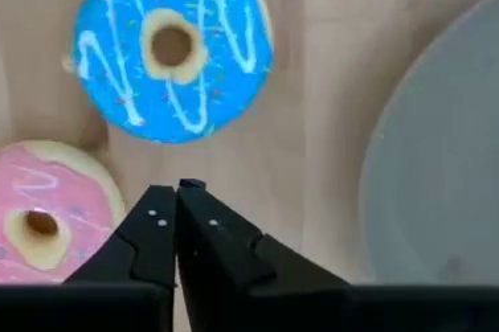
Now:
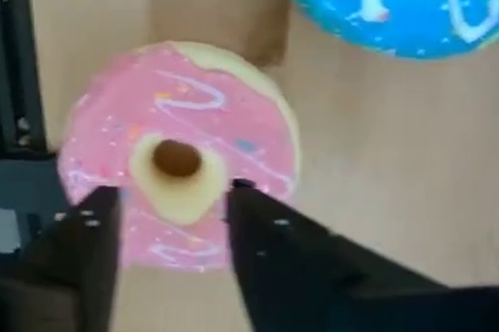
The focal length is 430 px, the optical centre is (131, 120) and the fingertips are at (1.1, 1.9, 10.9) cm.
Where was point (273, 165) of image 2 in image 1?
[97, 222]
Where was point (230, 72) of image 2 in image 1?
[61, 161]
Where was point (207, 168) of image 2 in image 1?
[60, 227]
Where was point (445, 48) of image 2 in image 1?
[186, 137]
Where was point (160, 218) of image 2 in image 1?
[30, 267]
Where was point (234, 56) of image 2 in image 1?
[68, 147]
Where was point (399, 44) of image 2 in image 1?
[160, 136]
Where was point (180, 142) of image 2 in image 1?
[40, 211]
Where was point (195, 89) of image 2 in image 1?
[38, 176]
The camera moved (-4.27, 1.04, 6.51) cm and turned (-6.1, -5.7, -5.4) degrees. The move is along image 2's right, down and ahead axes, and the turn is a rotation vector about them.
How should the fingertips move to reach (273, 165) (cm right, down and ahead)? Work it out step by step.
Same point in image 1: (97, 222)
Lens distortion: small
Corrected for the turn = (97, 222) rotated by (6.1, 5.7, 5.4) degrees = (133, 173)
Parallax in x = 133 - 273 = -140 px
Pixels from centre = 133 - 131 = 2 px
Depth = (focal length * move right - pixels from centre * move ahead) / parallax = (430 * (-4.27) - 2 * 6.51) / (-140) = (-1836.1 - 13.02) / (-140) = -1849.12 / (-140) = 13.2 cm
Right of the camera = (x - centre x) * depth / focal length = (273 - 131) * 13.2 / 430 = 4.4 cm
Down from the camera = (y - centre y) * depth / focal length = (165 - 120) * 13.2 / 430 = 1.4 cm
Offset = (right, down, depth) - fingertips = (4.4, 1.4, 13.2) - (1.1, 1.9, 10.9) = (3.3, -0.5, 2.3) cm
Between the fingers? no
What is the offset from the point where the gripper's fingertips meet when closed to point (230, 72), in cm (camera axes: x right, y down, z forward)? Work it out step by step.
Same point in image 1: (61, 161)
Lens distortion: small
Corrected for the turn = (61, 161) rotated by (6.1, 5.7, 5.4) degrees = (103, 110)
Parallax in x = 103 - 230 = -127 px
Pixels from centre = 103 - 131 = -28 px
Depth = (focal length * move right - pixels from centre * move ahead) / parallax = (430 * (-4.27) - (-28) * 6.51) / (-127) = (-1836.1 - (-182.28)) / (-127) = -1653.82 / (-127) = 13.0 cm
Right of the camera = (x - centre x) * depth / focal length = (230 - 131) * 13.0 / 430 = 3.0 cm
Down from the camera = (y - centre y) * depth / focal length = (72 - 120) * 13.0 / 430 = -1.5 cm
Offset = (right, down, depth) - fingertips = (3.0, -1.5, 13.0) - (1.1, 1.9, 10.9) = (1.9, -3.4, 2.1) cm
Between the fingers? no
